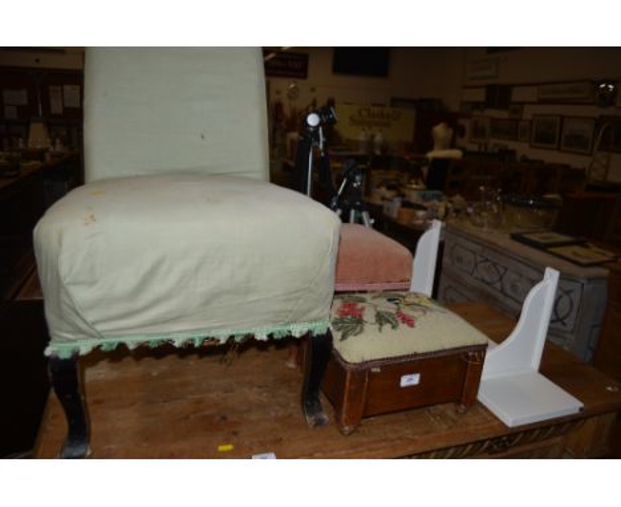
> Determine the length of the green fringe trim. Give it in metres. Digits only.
0.461
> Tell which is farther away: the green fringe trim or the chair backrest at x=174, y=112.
chair backrest
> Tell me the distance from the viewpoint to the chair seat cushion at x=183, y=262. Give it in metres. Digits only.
1.059
